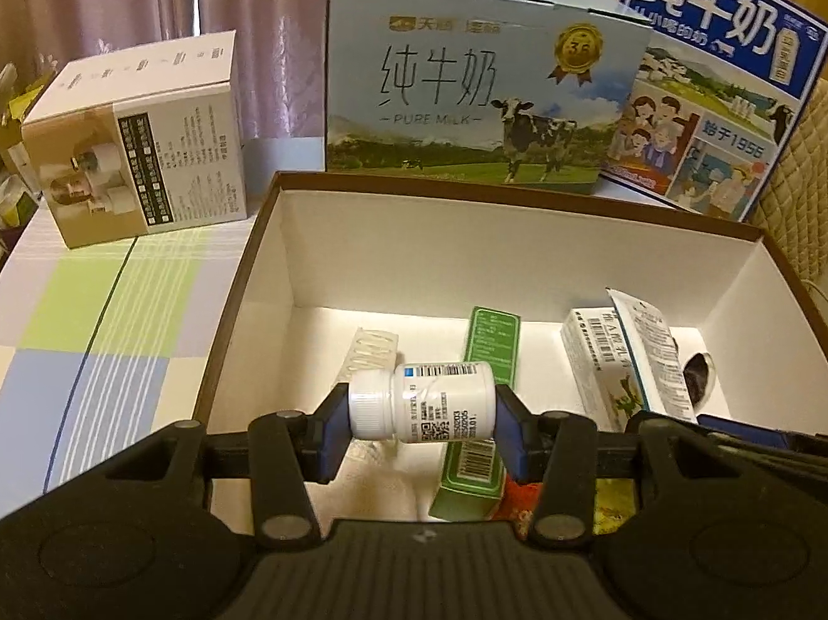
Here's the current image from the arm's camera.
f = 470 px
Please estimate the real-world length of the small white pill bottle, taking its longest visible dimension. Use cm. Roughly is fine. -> I make the small white pill bottle about 4 cm.
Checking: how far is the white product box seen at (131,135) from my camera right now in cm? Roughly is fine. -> Approximately 29 cm.
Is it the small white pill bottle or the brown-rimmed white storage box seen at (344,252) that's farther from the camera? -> I think the brown-rimmed white storage box.
